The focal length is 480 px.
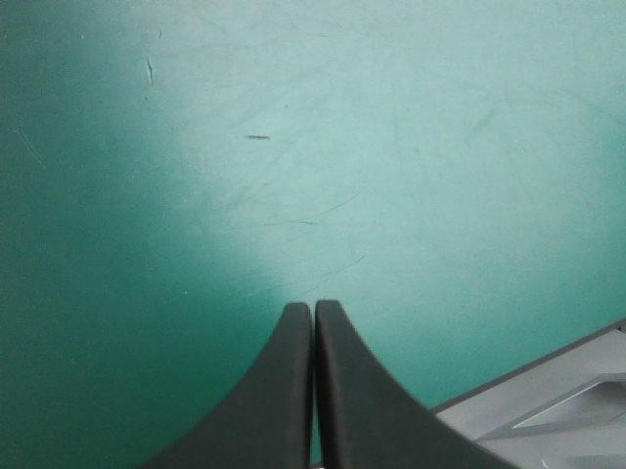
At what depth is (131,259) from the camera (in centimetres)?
17.6

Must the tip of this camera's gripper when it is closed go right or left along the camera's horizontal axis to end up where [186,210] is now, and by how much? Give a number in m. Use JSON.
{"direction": "left", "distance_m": 0.047}

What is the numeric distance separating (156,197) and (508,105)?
0.145 m

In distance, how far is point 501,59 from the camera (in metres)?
0.201

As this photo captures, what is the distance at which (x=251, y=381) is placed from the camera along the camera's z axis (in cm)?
8.2

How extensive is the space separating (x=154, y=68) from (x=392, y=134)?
0.094 metres

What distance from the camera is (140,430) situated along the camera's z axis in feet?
0.568

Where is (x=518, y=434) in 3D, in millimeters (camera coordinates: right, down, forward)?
(83, 89, 194)

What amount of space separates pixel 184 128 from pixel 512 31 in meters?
0.139

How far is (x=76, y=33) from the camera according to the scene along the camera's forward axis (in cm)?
17.8

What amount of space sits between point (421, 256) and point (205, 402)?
0.320 feet

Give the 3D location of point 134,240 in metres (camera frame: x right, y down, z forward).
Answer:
(-0.064, 0.011, 0.176)

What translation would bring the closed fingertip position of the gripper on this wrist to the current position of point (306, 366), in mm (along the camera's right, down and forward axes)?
(-2, -3, -32)

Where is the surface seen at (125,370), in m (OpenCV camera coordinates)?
(-0.065, 0.057, 0.173)

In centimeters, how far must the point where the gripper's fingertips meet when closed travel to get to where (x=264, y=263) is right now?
6.6

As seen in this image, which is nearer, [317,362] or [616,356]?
[317,362]

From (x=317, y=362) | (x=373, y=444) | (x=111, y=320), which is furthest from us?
(x=111, y=320)

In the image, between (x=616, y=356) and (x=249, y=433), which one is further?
(x=616, y=356)

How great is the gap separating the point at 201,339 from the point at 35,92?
0.352 ft

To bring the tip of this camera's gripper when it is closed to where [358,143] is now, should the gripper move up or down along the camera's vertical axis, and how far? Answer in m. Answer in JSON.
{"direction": "up", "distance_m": 0.058}

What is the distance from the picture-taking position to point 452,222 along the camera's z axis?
0.194 m

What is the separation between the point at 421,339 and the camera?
0.620 ft

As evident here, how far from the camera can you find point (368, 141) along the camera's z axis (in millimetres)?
191

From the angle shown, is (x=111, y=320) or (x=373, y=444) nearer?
(x=373, y=444)

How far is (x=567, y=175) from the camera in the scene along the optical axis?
0.202 metres

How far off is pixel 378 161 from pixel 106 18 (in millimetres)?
115

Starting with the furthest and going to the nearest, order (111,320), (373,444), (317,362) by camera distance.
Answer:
(111,320)
(317,362)
(373,444)
